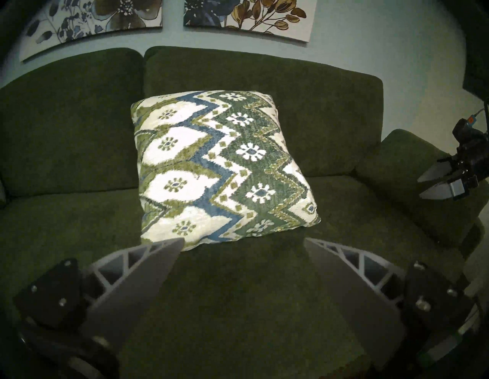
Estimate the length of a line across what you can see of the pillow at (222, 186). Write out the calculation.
True span ≈ 34.8 cm
Edge pixels: (204, 91), (233, 240)
Span in the image = √((233 − 204)² + (240 − 91)²) = 152 px
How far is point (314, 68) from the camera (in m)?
0.639
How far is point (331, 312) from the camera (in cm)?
32.4
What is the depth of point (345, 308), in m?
0.073
